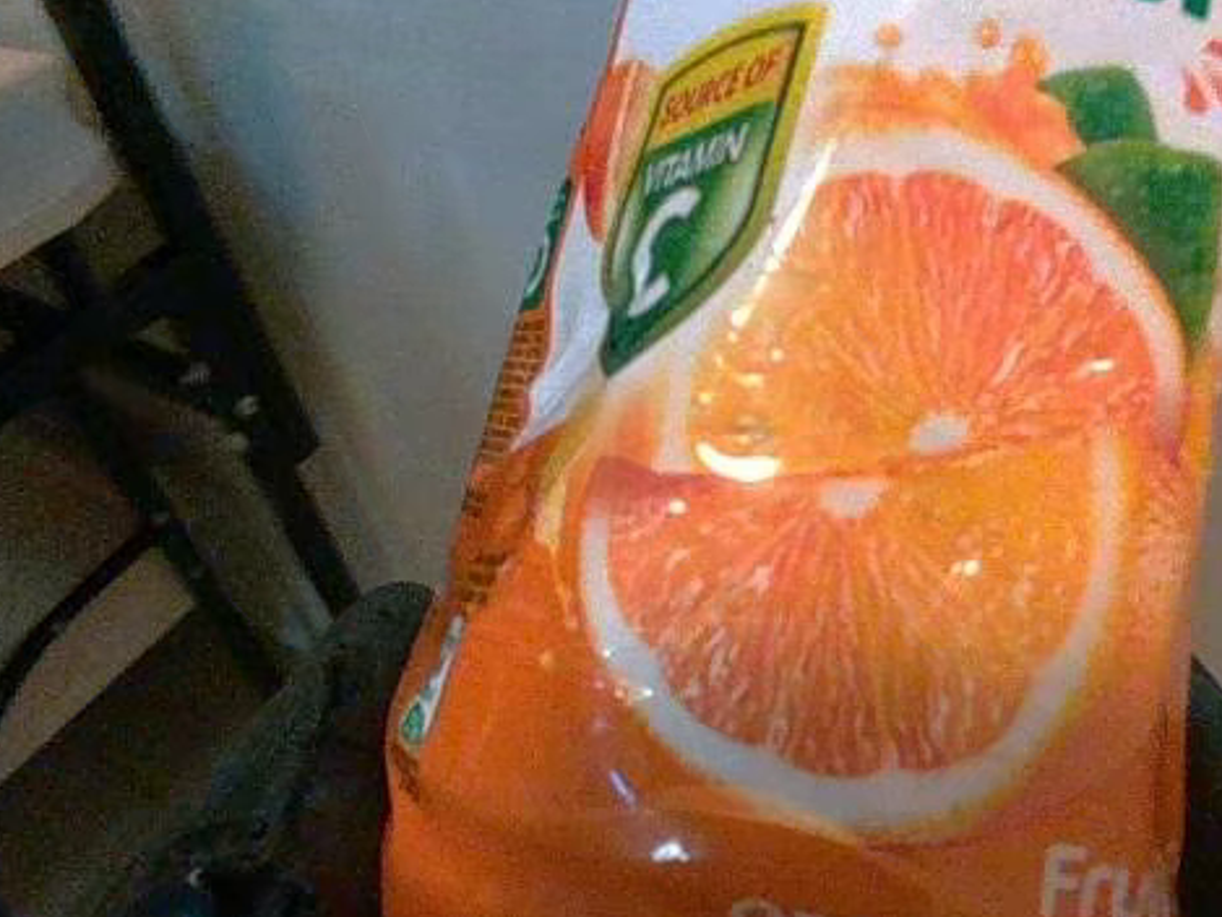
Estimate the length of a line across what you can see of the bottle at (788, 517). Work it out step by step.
Physical size ≈ 4.5 cm
Edges: (476, 473), (1188, 575)
Size in pixels = √((1188 − 476)² + (575 − 473)²) = 719 px
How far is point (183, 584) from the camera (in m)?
0.886
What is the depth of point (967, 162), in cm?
6.1
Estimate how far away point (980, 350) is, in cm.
6.1
